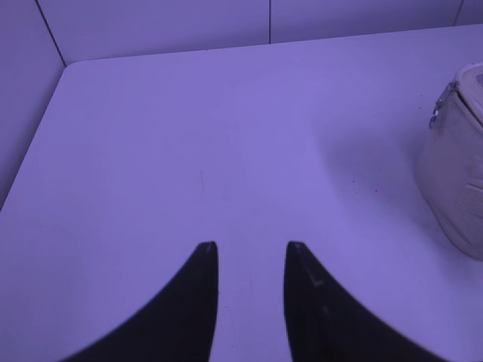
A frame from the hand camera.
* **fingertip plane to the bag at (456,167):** 23.5 cm
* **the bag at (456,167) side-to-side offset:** right 20.0 cm
